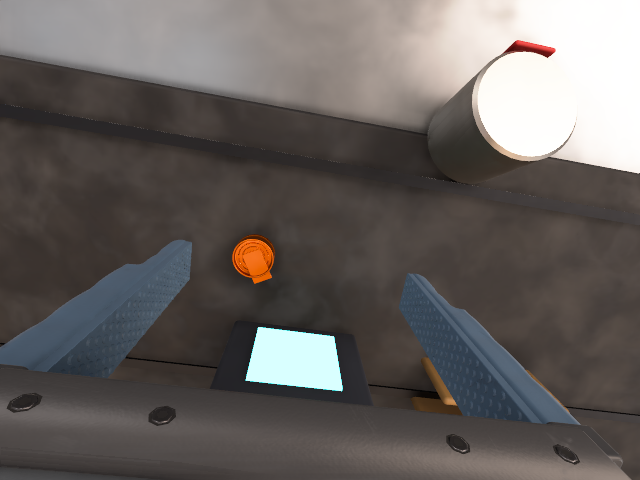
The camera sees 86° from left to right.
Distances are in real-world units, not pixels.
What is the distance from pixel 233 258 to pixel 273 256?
2.8 cm

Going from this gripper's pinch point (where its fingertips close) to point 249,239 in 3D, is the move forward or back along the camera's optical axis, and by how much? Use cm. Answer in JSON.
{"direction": "forward", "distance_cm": 3.3}

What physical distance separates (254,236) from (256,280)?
3.2cm

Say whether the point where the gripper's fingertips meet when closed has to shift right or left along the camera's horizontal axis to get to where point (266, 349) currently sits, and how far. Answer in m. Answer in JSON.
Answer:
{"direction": "left", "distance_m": 0.025}

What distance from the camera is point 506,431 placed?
75mm

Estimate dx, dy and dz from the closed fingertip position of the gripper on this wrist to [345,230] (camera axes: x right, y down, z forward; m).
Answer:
(0.031, -0.029, 0.051)

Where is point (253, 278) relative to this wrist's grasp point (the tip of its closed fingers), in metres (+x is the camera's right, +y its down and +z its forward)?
(-0.037, 0.006, 0.043)

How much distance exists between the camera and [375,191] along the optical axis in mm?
251

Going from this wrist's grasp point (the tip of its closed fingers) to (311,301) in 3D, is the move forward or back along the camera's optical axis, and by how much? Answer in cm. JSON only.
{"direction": "forward", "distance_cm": 6.6}

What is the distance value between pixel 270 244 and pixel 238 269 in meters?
0.029

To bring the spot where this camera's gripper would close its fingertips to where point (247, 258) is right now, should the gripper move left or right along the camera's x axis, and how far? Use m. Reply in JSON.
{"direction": "left", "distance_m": 0.040}

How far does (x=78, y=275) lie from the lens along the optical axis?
25.7cm

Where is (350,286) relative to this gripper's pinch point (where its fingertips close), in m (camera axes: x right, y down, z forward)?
(0.036, 0.015, 0.064)

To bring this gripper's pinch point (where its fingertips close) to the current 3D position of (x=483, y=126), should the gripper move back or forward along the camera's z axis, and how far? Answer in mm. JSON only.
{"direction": "back", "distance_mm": 25}

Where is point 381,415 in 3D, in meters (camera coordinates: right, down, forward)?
(0.013, 0.038, 0.074)

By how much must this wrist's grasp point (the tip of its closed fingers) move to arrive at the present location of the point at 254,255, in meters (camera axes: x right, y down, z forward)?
(-0.035, -0.011, 0.038)

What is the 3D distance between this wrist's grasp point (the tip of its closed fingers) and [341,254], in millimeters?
64

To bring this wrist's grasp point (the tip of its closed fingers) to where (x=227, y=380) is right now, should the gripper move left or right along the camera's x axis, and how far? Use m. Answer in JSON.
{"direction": "left", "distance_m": 0.044}

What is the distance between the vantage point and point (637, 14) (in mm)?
237

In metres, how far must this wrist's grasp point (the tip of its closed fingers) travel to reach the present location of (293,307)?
0.074
